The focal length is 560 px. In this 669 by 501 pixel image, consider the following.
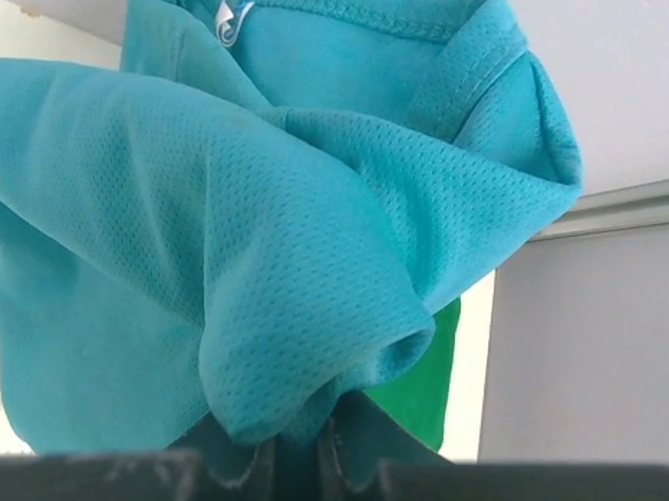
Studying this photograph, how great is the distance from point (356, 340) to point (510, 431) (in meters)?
0.48

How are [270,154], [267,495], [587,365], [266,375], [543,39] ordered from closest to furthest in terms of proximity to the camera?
[267,495] < [266,375] < [270,154] < [543,39] < [587,365]

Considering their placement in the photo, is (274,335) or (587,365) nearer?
(274,335)

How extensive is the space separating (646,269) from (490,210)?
410 mm

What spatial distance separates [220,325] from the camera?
93 mm

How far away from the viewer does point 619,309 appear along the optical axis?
473 mm

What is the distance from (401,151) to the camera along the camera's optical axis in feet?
0.39

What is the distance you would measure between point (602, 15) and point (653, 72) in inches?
2.44

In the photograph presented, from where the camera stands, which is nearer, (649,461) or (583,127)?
(649,461)

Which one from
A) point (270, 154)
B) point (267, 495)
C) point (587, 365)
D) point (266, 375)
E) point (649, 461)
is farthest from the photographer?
point (587, 365)

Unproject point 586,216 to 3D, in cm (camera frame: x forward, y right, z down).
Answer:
(50.6, 22.5, -3.0)

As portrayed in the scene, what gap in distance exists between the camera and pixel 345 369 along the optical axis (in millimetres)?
87

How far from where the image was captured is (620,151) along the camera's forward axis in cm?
40.6

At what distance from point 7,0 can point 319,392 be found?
32.3cm

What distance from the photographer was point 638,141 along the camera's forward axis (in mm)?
389

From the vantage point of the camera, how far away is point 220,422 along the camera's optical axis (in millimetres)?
85

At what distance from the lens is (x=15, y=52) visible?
30.0 cm

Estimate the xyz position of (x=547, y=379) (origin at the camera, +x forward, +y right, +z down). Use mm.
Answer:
(504, 194, 118)

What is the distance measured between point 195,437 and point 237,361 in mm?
13

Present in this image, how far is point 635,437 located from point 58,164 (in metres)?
0.46

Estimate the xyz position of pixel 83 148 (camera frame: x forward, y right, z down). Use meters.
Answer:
(0.132, -0.060, -0.025)

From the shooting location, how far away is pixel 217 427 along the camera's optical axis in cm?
8.5
